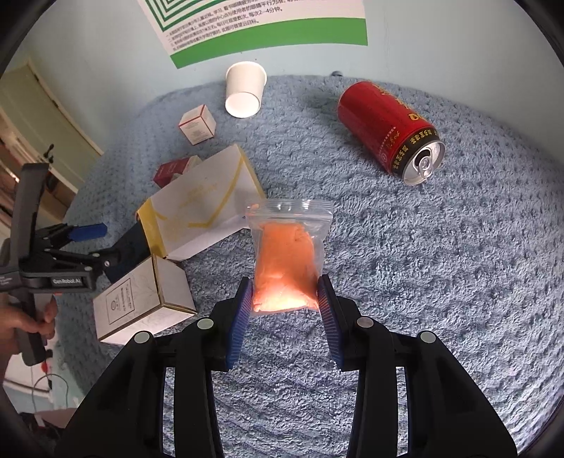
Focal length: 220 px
> What's the camera depth reading for the point at <253, 251>?
~7.4 inches
> Find the distance between the point at <276, 341> and the camera.
~5.8 inches
> which one is more distant the point at <350, 256> or the point at <296, 217>
the point at <350, 256>
> How far away does the point at <343, 380> sit from the point where this was shot?
~4.8 inches
